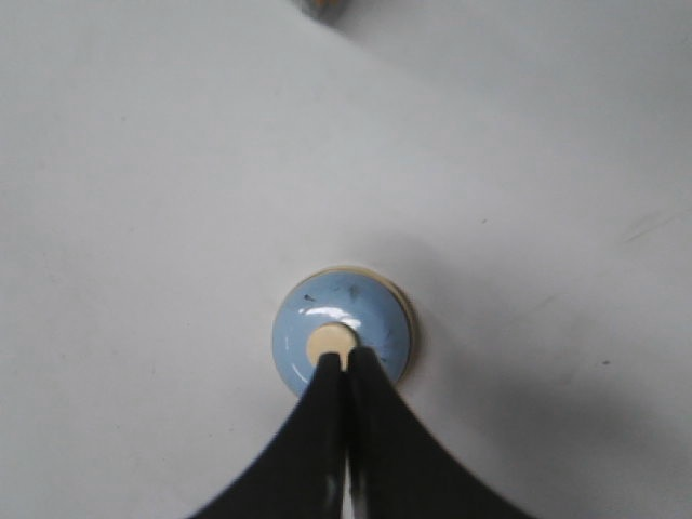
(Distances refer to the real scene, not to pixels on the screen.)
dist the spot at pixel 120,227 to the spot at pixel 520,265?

My estimate is 17.2 centimetres.

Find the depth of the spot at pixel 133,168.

Approximately 23.4 centimetres.

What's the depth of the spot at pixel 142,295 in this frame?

The depth is 23.2 centimetres.

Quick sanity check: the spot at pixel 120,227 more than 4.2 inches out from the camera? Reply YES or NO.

YES

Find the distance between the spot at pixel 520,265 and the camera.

It's about 21.5 centimetres away.

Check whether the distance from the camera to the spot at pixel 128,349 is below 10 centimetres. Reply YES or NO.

NO

